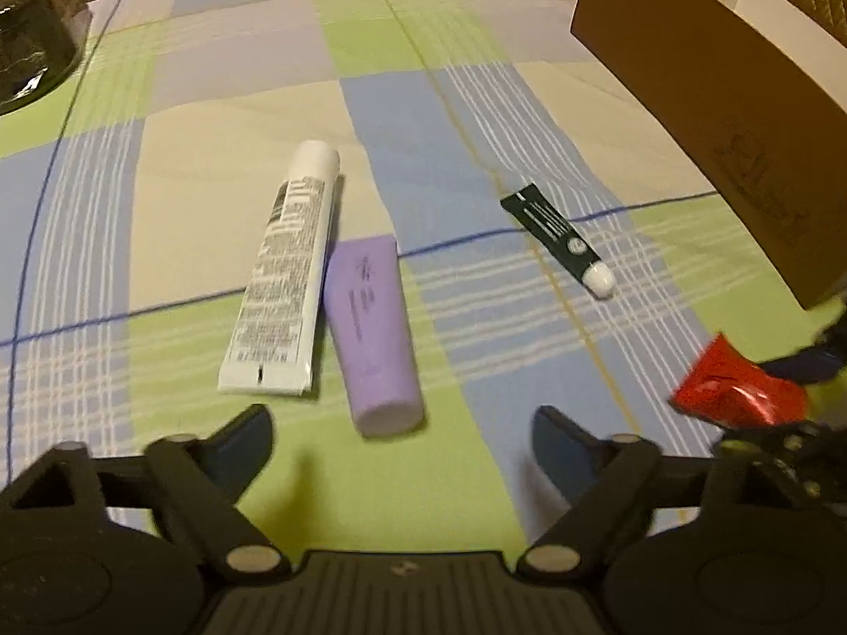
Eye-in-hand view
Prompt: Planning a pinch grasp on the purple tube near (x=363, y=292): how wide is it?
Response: 3.1 cm

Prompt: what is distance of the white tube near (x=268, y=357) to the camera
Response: 21.3 cm

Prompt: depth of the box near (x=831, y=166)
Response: 21.7 cm

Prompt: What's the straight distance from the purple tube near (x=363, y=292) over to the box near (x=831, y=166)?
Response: 28.1 cm

